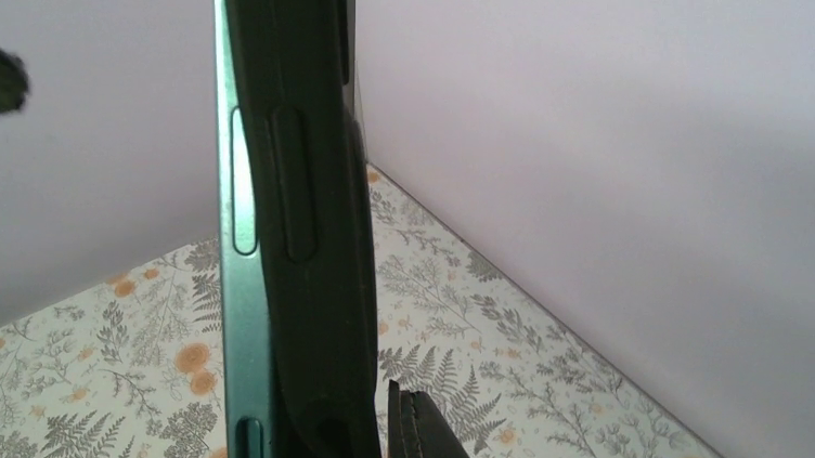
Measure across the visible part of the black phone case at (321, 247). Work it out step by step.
Real size ≈ 1.4 cm
Endpoints: (262, 254), (372, 242)
Size in pixels = sqrt((372 - 262)^2 + (254 - 242)^2) = 111 px
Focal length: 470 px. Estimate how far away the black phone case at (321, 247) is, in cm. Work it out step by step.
Distance from the camera = focal length * real size / size in pixels = 470 * 1.4 / 111 = 5.9 cm
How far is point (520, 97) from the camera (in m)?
0.447
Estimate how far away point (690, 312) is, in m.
0.388
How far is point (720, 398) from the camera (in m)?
0.400
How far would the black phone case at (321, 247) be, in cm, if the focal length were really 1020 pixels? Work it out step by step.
Distance from the camera = focal length * real size / size in pixels = 1020 * 1.4 / 111 = 12.9 cm
